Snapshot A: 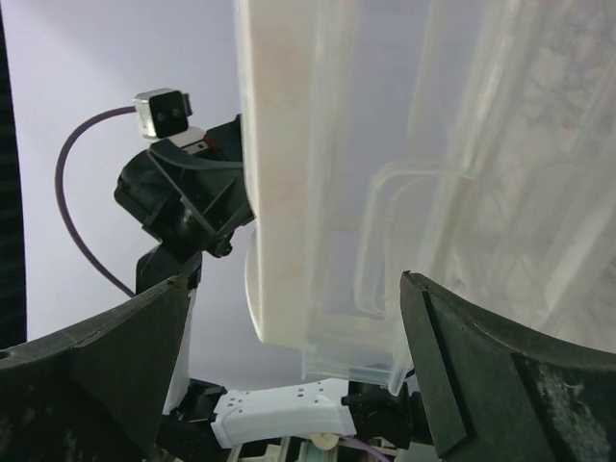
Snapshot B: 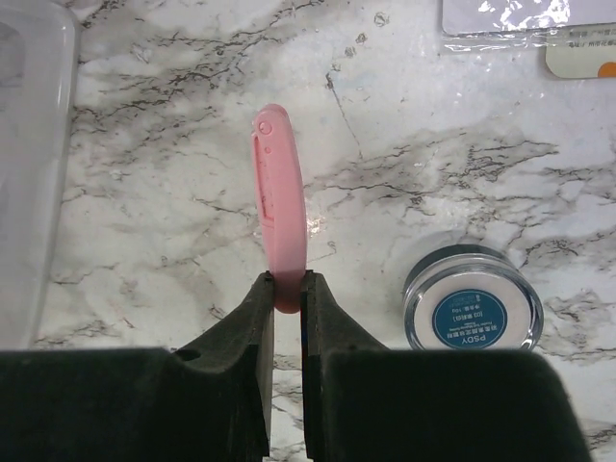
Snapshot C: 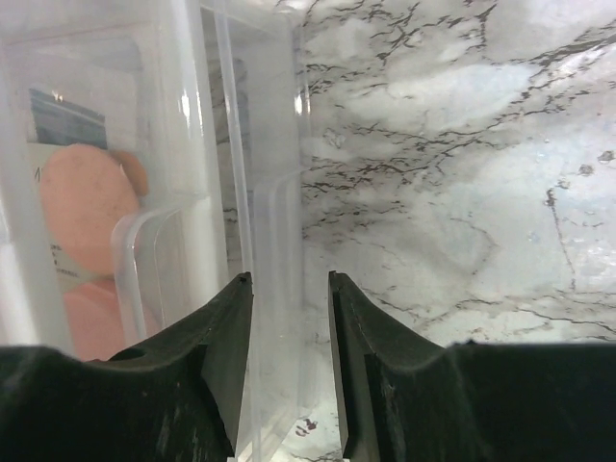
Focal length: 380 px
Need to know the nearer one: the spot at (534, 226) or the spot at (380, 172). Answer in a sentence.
In the depth comparison of the spot at (534, 226) and the spot at (380, 172), the closer one is the spot at (534, 226).
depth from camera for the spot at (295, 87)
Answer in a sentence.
From the lens, the spot at (295, 87) is about 19.0 cm away.
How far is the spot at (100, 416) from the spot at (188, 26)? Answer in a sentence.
Going straight from the spot at (100, 416) to the spot at (188, 26) covers 12.1 cm.
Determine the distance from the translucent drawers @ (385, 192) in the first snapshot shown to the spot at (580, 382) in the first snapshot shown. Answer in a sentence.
The actual distance between the translucent drawers @ (385, 192) in the first snapshot shown and the spot at (580, 382) in the first snapshot shown is close to 13.9 cm.
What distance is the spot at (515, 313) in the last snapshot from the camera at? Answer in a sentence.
Looking through the camera, the spot at (515, 313) in the last snapshot is about 17.1 cm away.
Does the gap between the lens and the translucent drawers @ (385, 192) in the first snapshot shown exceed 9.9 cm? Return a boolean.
True
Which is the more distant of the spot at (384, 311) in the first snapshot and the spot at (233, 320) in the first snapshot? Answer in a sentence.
Of the spot at (384, 311) in the first snapshot and the spot at (233, 320) in the first snapshot, the one farther from the camera is the spot at (233, 320) in the first snapshot.
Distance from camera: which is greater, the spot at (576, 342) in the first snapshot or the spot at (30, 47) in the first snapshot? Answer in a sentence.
Of the two, the spot at (576, 342) in the first snapshot and the spot at (30, 47) in the first snapshot, the farther is the spot at (30, 47) in the first snapshot.
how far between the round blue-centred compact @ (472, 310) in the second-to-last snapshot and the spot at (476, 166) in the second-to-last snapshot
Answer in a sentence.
Going straight from the round blue-centred compact @ (472, 310) in the second-to-last snapshot to the spot at (476, 166) in the second-to-last snapshot covers 6.9 cm.
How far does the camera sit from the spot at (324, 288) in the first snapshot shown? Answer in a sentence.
Along the camera's viewing axis, the spot at (324, 288) in the first snapshot shown is 21.5 cm out.
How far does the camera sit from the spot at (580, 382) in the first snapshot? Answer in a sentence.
The spot at (580, 382) in the first snapshot appears at a camera distance of 5.1 cm.
